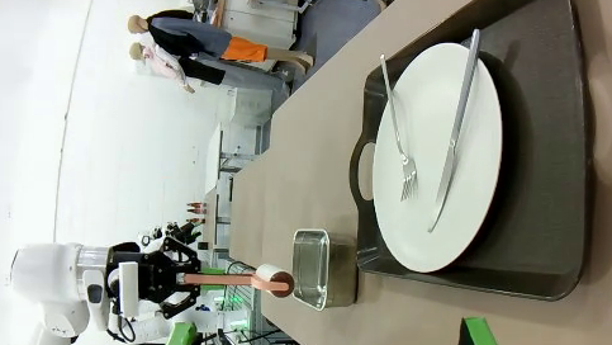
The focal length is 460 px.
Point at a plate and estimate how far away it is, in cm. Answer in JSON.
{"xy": [427, 90], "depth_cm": 52.9}
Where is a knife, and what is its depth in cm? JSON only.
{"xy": [446, 176], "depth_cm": 48.1}
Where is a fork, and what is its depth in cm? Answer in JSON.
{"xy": [409, 169], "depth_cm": 55.7}
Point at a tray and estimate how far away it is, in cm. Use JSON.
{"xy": [529, 249], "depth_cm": 38.3}
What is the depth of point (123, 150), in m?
5.136
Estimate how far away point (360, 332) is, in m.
0.691
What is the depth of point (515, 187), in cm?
40.4
